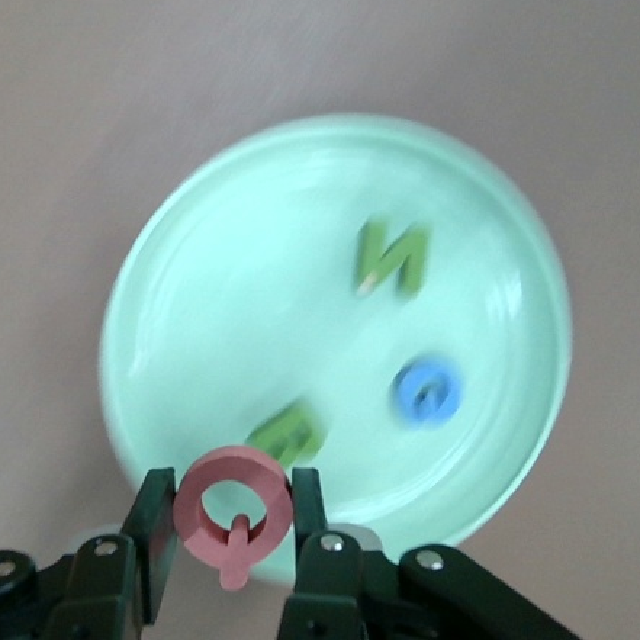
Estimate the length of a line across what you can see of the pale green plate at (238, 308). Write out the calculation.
True span: about 19.4 cm
Edge pixels: (123, 264), (564, 384)
Span in the image = sqrt((564 - 123)^2 + (384 - 264)^2) = 457 px
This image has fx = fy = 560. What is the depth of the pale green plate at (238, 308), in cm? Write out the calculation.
Distance = focal length * true span / span in the image = 560 * 19.4 / 457 = 23.8 cm
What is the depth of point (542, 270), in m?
0.240
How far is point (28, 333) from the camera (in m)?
0.249
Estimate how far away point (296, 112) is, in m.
0.245
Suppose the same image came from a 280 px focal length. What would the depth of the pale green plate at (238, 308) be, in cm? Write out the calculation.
Distance = focal length * true span / span in the image = 280 * 19.4 / 457 = 11.9 cm
